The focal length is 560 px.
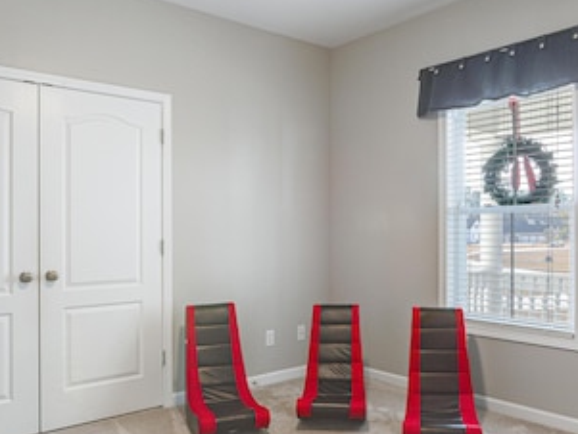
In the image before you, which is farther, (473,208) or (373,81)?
(373,81)

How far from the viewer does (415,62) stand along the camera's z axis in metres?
4.21

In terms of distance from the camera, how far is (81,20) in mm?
3641

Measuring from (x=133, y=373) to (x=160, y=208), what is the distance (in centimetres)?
113

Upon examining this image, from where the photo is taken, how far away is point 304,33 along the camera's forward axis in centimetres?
461

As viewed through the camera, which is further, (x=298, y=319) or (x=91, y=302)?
(x=298, y=319)

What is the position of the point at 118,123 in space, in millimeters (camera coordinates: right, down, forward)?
(-1103, -596, 3757)

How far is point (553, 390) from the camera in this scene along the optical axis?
330 cm

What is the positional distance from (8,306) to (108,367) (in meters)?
0.73

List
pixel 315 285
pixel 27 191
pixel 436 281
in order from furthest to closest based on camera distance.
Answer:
pixel 315 285, pixel 436 281, pixel 27 191

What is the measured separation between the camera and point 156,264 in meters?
3.90

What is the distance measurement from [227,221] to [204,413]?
1490 millimetres

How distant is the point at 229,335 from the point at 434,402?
1415mm

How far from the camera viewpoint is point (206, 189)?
4.15 meters

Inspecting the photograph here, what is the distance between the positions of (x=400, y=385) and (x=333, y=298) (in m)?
0.98

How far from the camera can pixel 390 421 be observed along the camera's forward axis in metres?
3.49

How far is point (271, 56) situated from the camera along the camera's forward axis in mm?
4564

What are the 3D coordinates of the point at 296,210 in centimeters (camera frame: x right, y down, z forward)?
(7, -5, 468)

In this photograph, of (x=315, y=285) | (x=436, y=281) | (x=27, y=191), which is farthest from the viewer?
(x=315, y=285)

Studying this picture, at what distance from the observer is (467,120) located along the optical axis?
3905mm

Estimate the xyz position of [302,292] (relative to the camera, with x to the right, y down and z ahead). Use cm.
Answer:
(12, 64, 469)

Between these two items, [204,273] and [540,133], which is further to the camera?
[204,273]

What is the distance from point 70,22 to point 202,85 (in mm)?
948
